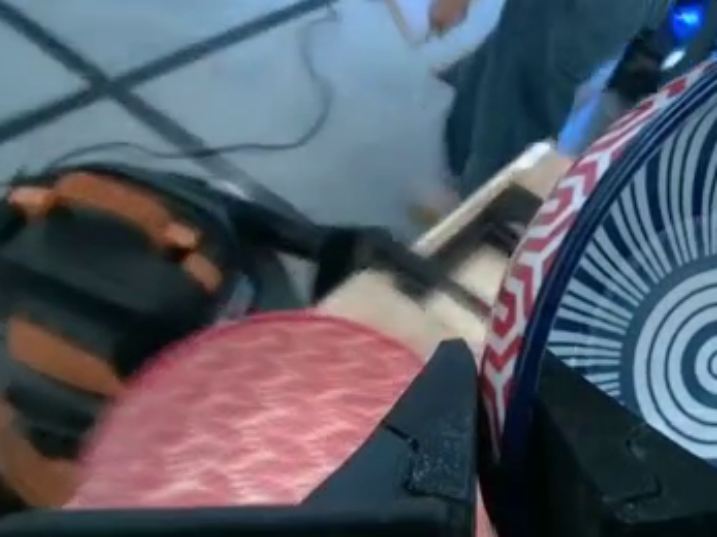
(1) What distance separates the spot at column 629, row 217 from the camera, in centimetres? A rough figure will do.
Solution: 12
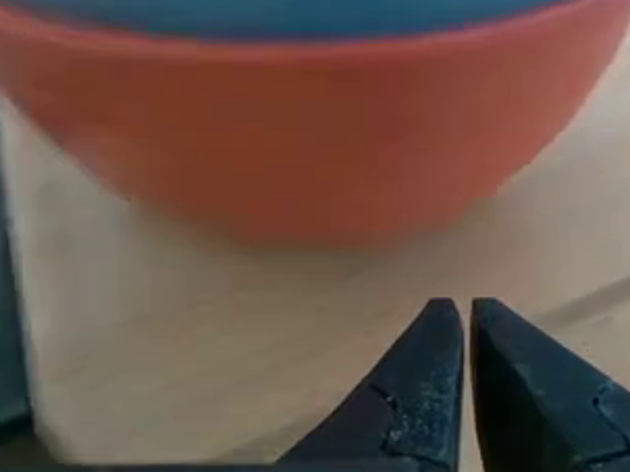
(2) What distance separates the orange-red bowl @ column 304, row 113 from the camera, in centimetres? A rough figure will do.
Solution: 11
